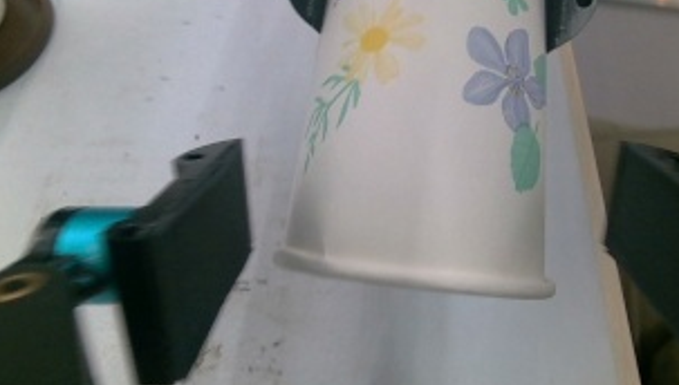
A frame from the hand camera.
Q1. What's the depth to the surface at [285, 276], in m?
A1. 0.224 m from the camera.

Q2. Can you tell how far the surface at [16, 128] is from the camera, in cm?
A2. It's 26.5 cm away.

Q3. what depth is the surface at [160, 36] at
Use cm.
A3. 28.8 cm.

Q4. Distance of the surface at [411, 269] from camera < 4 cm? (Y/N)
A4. N

